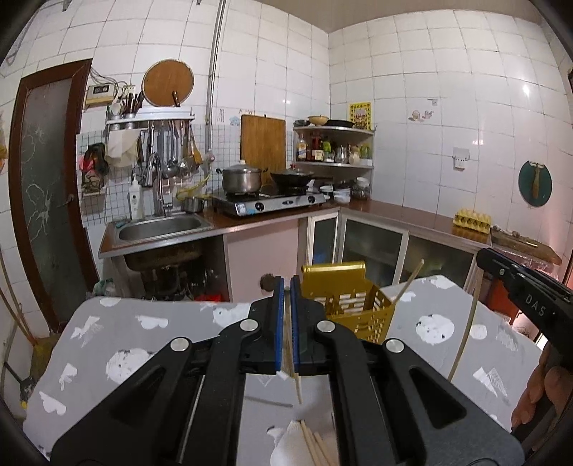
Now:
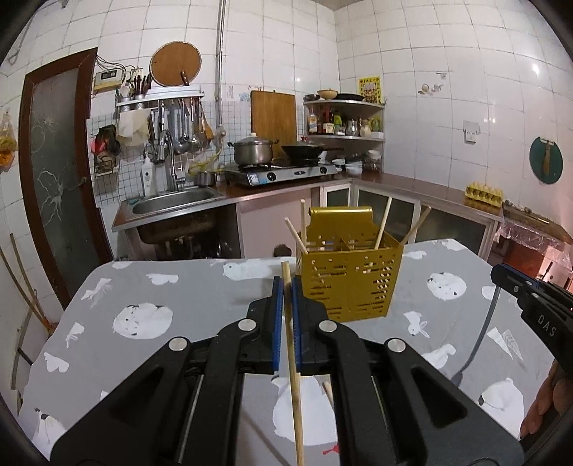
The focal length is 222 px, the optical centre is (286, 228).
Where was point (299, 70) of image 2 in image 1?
[291, 94]
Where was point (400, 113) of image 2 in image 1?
[390, 140]
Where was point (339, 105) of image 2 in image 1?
[329, 132]
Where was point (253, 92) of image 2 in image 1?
[243, 116]
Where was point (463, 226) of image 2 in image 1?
[451, 254]
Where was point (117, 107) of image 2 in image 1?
[107, 124]
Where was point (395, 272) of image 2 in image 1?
[386, 328]
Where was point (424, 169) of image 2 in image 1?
[412, 196]
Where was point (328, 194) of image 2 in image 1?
[316, 223]
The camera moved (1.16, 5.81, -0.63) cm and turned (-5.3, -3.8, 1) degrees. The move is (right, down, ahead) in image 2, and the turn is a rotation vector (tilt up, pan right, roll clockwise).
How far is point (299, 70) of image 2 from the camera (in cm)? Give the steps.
Match in image 1: (291, 94)
Lens distortion: too large to triangulate
Depth by eye: about 164.1 cm
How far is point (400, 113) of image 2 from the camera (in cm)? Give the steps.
Match in image 1: (390, 140)
Lens distortion: too large to triangulate
Depth by eye: about 157.0 cm
